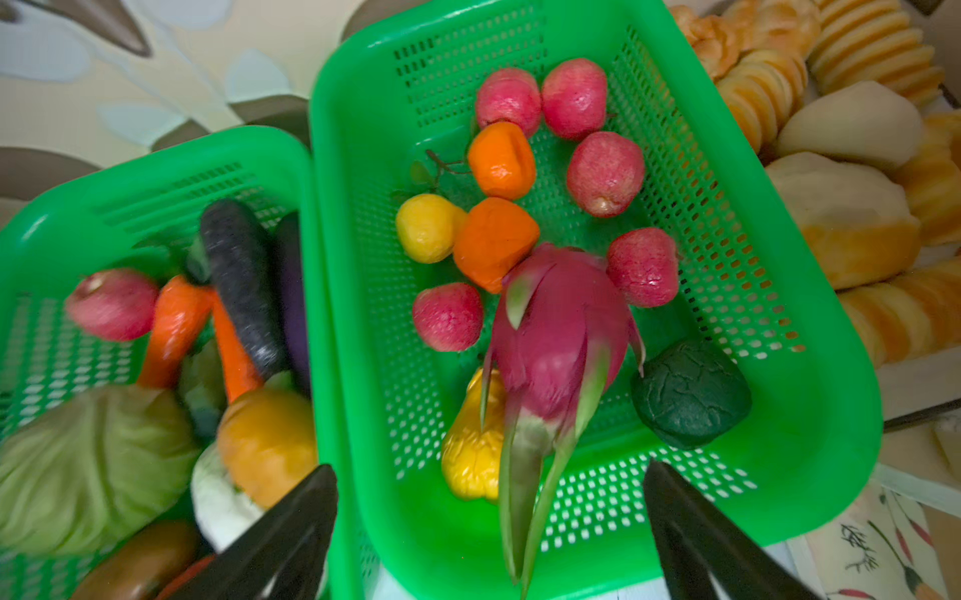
- Relative to the gripper in the camera image, which side does the pink dragon fruit located at (565, 328) leave unoccupied, left or right?
- Left.
- If y increases upward from the bottom of the image, is the y of the lemon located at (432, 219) minus the y of the pink dragon fruit located at (565, 328) positive or negative?
- Positive.
